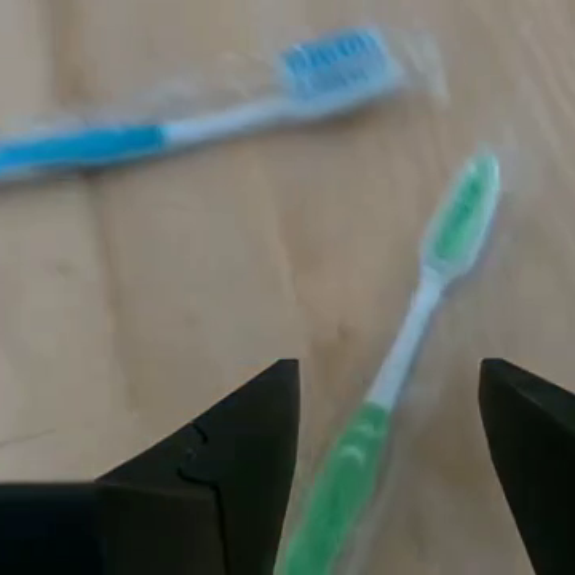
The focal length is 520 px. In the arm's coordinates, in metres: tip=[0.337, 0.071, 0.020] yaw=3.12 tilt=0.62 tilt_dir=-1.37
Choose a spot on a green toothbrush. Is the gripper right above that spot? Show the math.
Green toothbrush: at (409, 344)
Spot straight below the gripper: (395, 383)
Offset right in the image: about 0.005 m
Offset up in the image: about 0.009 m
Image right, in the arm's axes = (cos(yaw), sin(yaw)) = (cos(3.12), sin(3.12)) = (-1.000, 0.022)
Image up, in the arm's axes = (-sin(yaw), cos(yaw)) = (-0.022, -1.000)
Move = offset right * image right + offset up * image up = 0.005 * (-1.000, 0.022) + 0.009 * (-0.022, -1.000) = (-0.005, -0.009) m
New position = tip + move = (0.337, 0.071) + (-0.005, -0.009) = (0.332, 0.062) m
Length of the move = sqrt((-0.005)^2 + (-0.009)^2) = 0.010 m
Lined up (within 0.02 m)? 0.010 < 0.02, so yes
